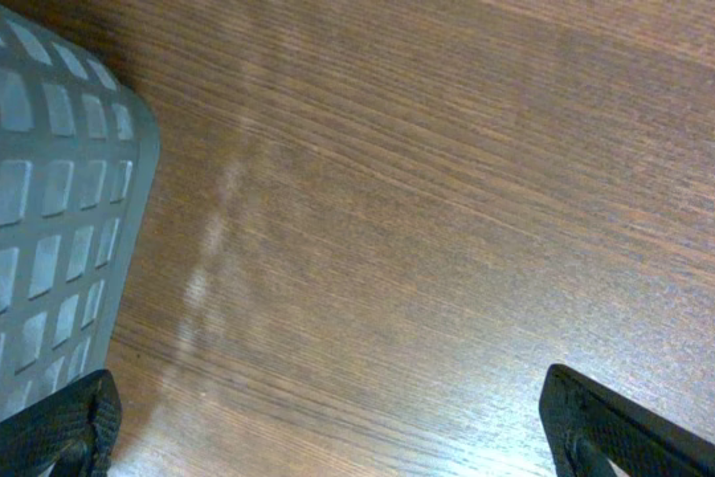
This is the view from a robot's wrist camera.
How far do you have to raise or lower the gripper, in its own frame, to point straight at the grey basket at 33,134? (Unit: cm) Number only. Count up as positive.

3.9

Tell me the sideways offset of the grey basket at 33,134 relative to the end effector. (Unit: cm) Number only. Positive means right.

-10.6

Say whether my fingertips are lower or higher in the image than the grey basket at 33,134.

lower

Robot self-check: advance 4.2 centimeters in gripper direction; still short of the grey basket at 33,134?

yes

